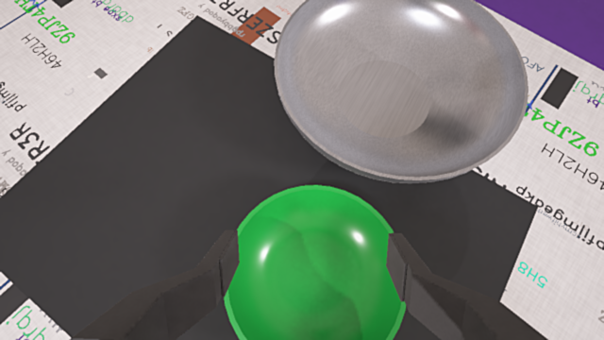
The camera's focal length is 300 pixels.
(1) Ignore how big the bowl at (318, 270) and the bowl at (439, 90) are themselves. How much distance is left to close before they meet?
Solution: around 1.4 cm
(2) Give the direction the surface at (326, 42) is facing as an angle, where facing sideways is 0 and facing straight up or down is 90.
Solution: around 58 degrees
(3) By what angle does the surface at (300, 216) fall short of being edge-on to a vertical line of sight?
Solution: around 49 degrees
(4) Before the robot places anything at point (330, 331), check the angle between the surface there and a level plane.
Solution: around 33 degrees
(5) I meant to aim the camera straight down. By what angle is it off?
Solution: around 21 degrees
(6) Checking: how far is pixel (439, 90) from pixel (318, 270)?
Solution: around 18.8 cm
